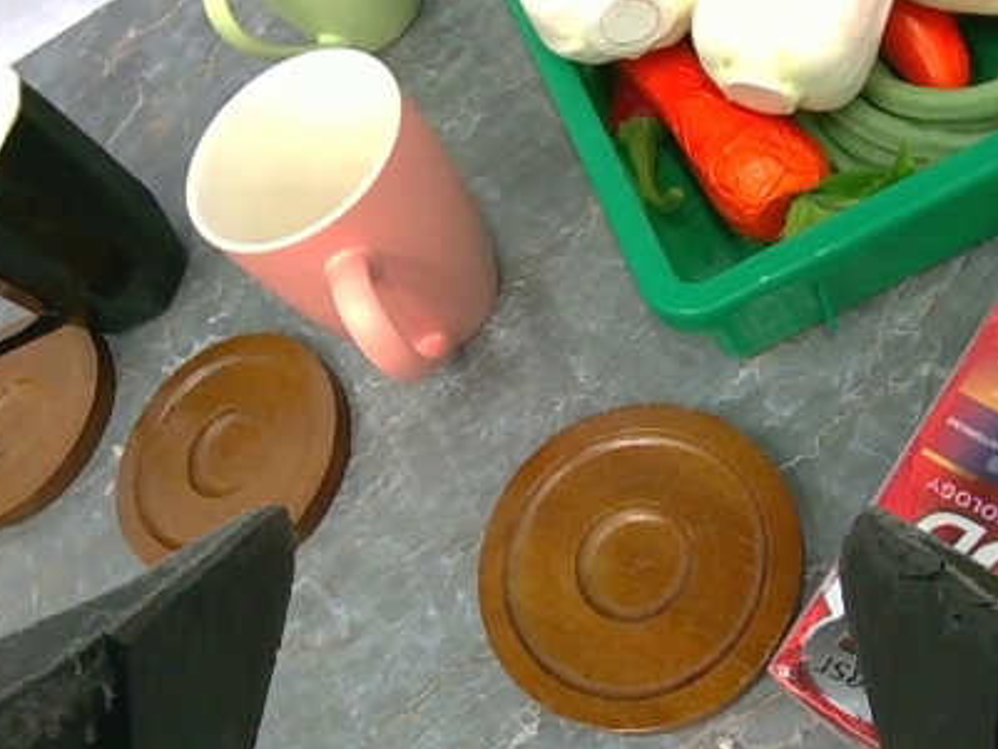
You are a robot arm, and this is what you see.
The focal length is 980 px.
the brown wooden coaster @ (x=643, y=558) fingertip range (meters) ... 0.18
